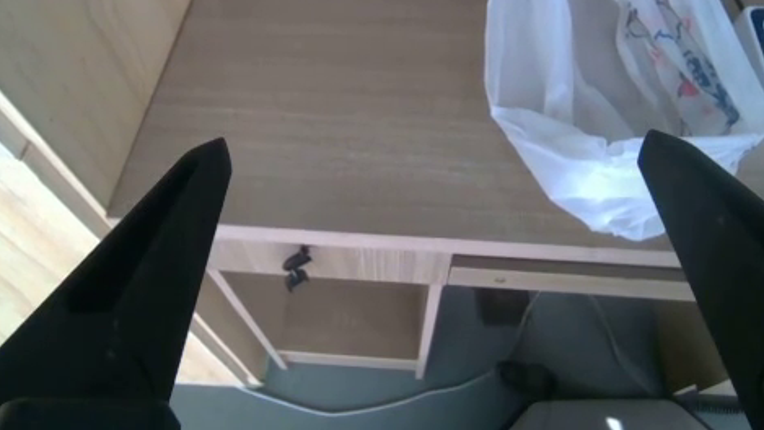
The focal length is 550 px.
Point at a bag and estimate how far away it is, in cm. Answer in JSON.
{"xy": [616, 61], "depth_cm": 52.9}
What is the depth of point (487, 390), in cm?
102.7
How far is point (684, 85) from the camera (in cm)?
48.1
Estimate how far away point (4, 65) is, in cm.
34.5
